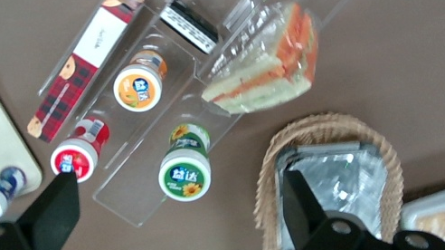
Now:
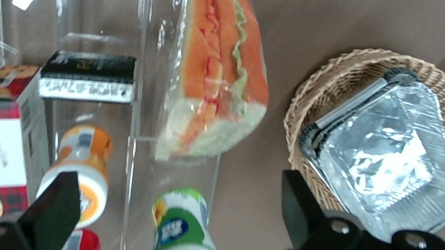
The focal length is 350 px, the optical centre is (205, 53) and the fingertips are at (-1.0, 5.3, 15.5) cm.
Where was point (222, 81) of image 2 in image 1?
[296, 60]
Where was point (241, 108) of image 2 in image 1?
[298, 78]
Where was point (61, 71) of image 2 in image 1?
[181, 10]
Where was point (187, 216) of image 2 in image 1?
[200, 142]
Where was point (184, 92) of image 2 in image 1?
[276, 53]
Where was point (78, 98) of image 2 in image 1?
[180, 31]
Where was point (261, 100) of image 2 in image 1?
[311, 81]
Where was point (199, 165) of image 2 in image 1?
[224, 116]
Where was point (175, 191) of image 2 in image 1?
[196, 126]
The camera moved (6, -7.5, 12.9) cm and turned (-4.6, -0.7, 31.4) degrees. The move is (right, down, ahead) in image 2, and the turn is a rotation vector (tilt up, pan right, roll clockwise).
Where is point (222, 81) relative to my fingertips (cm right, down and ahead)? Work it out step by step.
Match in image 1: (296, 60)
Lens distortion: small
With the camera's turn undone = (296, 60) rotated by (4.6, 0.7, -31.4) degrees = (284, -17)
Disparity in y = -17 - 81 = -98 px
Pixels from centre = -17 - 53 = -70 px
Depth = (focal length * move down - pixels from centre * move ahead) / disparity = (350 * (-7.5) - (-70) * 12.9) / (-98) = (-2625 - (-903)) / (-98) = -1722 / (-98) = 17.6 cm
Right of the camera = (x - centre x) * depth / focal length = (222 - 205) * 17.6 / 350 = 0.9 cm
Down from the camera = (y - centre y) * depth / focal length = (81 - 53) * 17.6 / 350 = 1.4 cm
Offset = (right, down, depth) - fingertips = (0.9, 1.4, 17.6) - (-1.0, 5.3, 15.5) = (1.9, -3.9, 2.1) cm
Between the fingers? no
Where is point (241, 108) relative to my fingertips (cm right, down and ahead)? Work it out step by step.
Match in image 1: (298, 78)
Lens distortion: small
With the camera's turn undone = (298, 78) rotated by (4.6, 0.7, -31.4) degrees = (295, -2)
Disparity in y = -2 - 108 = -110 px
Pixels from centre = -2 - 53 = -55 px
Depth = (focal length * move down - pixels from centre * move ahead) / disparity = (350 * (-7.5) - (-55) * 12.9) / (-110) = (-2625 - (-709.5)) / (-110) = -1915.5 / (-110) = 17.4 cm
Right of the camera = (x - centre x) * depth / focal length = (241 - 205) * 17.4 / 350 = 1.8 cm
Down from the camera = (y - centre y) * depth / focal length = (108 - 53) * 17.4 / 350 = 2.7 cm
Offset = (right, down, depth) - fingertips = (1.8, 2.7, 17.4) - (-1.0, 5.3, 15.5) = (2.8, -2.6, 1.9) cm
Between the fingers? no
